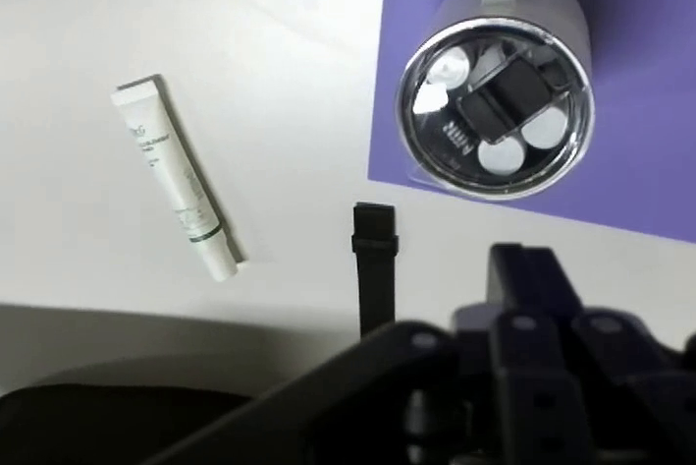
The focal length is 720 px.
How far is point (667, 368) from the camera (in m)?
0.11
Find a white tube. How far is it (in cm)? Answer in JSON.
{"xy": [136, 99], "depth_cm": 45.3}
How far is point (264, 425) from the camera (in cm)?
9.8
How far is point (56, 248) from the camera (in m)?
0.55
